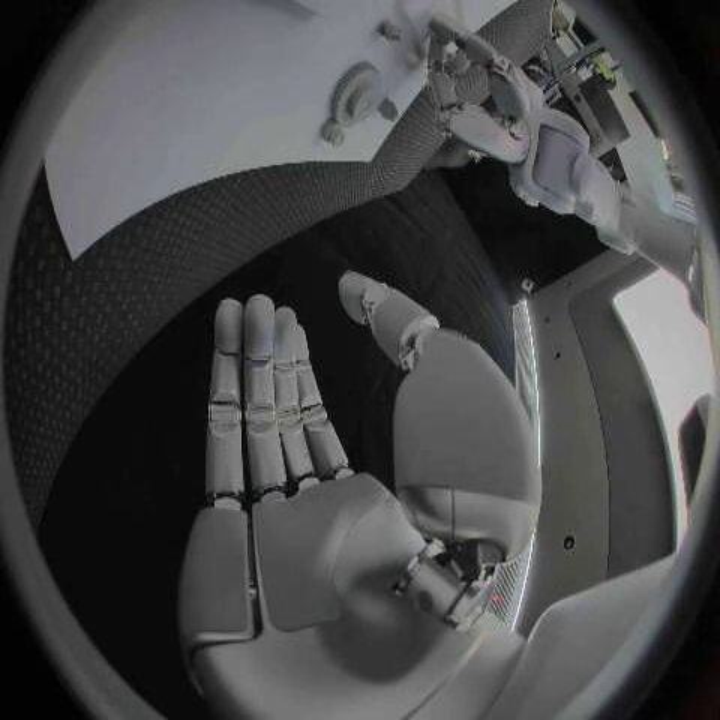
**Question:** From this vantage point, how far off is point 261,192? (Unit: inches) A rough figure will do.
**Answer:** The depth is 7 inches.

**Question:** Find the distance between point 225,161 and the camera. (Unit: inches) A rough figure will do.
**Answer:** 4 inches from the camera.

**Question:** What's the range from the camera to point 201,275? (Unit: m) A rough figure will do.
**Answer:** Point 201,275 sits about 0.18 meters away.

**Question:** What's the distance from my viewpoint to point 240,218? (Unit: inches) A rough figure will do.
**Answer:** Close to 7 inches.

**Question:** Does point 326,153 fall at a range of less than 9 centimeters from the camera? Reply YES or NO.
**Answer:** NO

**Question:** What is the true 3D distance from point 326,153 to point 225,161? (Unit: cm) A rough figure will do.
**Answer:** approx 14 centimeters

